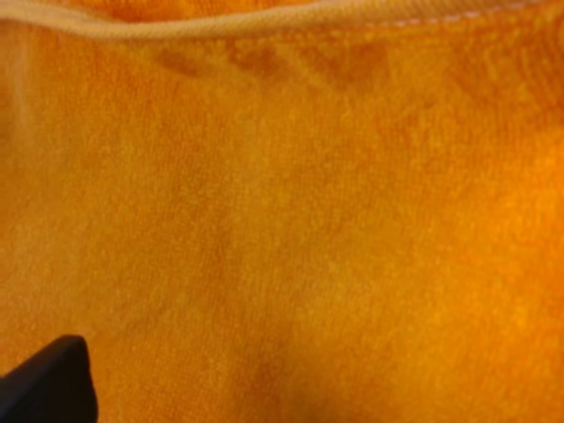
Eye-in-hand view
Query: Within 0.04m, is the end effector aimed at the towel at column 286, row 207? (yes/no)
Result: yes
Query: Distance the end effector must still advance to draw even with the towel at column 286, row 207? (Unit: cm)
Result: 3.0cm
